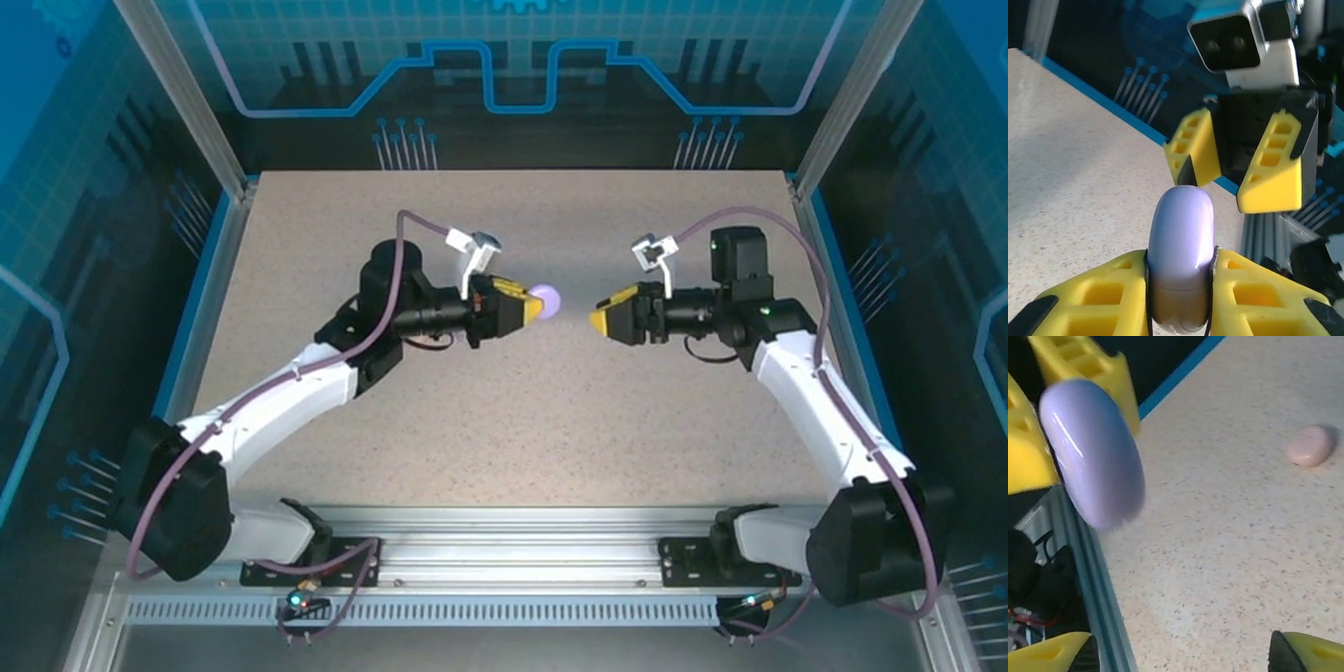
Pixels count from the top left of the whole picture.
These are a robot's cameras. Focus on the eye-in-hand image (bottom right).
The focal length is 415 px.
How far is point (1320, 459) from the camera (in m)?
0.429
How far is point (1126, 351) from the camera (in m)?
0.766
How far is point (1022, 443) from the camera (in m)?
0.129
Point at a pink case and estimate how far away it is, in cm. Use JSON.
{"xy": [1310, 445], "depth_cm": 43.4}
